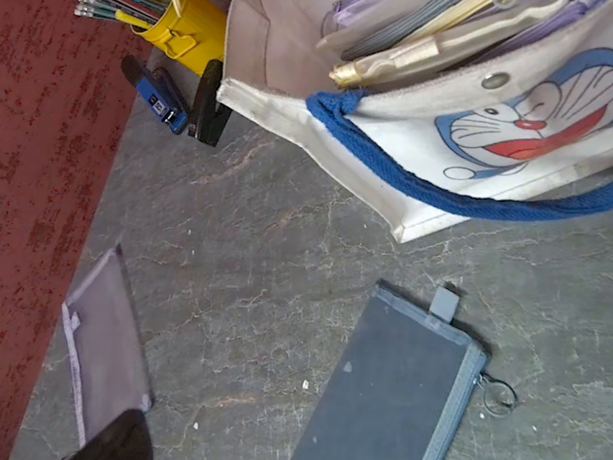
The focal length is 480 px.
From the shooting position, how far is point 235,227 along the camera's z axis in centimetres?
59.4

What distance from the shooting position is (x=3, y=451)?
2.664ft

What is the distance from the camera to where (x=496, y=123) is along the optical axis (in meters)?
0.259

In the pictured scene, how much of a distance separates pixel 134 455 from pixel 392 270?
36.1 centimetres

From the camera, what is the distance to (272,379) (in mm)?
500

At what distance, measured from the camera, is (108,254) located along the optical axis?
2.387ft

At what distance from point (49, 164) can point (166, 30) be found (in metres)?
0.320

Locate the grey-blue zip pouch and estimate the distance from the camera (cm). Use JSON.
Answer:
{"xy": [369, 439], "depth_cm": 42.1}

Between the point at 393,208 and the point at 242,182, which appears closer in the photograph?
the point at 393,208

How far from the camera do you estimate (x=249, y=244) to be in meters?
0.571

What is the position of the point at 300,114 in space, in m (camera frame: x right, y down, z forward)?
(-0.003, -0.065, 0.284)

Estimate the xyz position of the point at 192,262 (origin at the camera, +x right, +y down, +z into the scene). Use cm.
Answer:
(-13.3, 3.2, 62.5)

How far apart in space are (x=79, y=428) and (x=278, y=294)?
0.318m

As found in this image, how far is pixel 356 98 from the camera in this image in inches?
8.46

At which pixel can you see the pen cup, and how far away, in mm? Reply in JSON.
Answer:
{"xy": [192, 25], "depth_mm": 631}

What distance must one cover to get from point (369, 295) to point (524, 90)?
0.279m

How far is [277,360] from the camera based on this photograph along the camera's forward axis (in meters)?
0.504

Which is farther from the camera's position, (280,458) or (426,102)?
(280,458)

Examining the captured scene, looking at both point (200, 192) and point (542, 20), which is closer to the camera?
point (542, 20)
